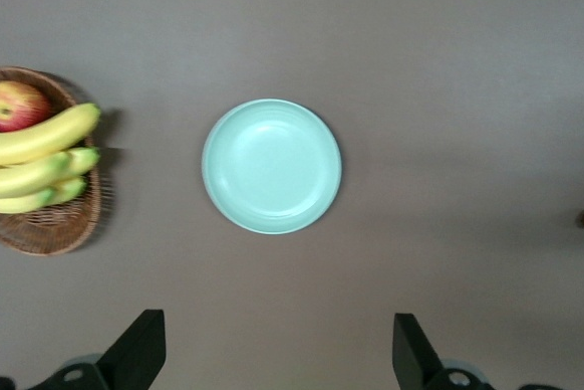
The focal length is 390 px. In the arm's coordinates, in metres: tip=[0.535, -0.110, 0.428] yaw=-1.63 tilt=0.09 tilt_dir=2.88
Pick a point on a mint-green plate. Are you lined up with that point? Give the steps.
Mint-green plate: pixel (271, 153)
Spot straight below the gripper: (302, 179)
Offset right in the picture ≈ -0.045 m
Offset up in the picture ≈ 0.040 m
Picture right, in the arm's axes = (cos(yaw), sin(yaw)) = (cos(-1.63), sin(-1.63)) = (-0.059, -0.998)
Picture up, in the arm's axes = (-sin(yaw), cos(yaw)) = (0.998, -0.059)
Move = offset right × picture right + offset up × picture up = -0.045 × (-0.059, -0.998) + 0.040 × (0.998, -0.059) = (0.043, 0.043) m
New position = tip + move = (0.535, -0.110) + (0.043, 0.043) = (0.578, -0.067) m
Distance to move = √(0.043² + 0.043²) = 0.061 m
Lined up (within 0.02 m)? 0.061 ≥ 0.02, so no
